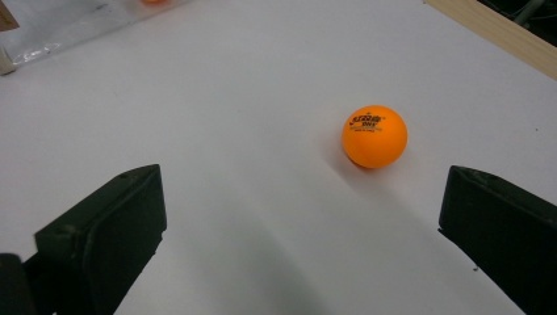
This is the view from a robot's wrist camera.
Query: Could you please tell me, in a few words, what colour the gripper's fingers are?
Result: Black
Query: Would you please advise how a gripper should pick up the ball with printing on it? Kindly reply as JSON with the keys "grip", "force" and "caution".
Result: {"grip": "close evenly on opposite sides, around the middle of the ball", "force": "gentle", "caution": "it may roll away if nudged or dent if squeezed too hard"}
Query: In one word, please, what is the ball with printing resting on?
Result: Table
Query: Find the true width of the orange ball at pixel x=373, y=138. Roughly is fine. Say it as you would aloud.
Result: thirty-nine millimetres
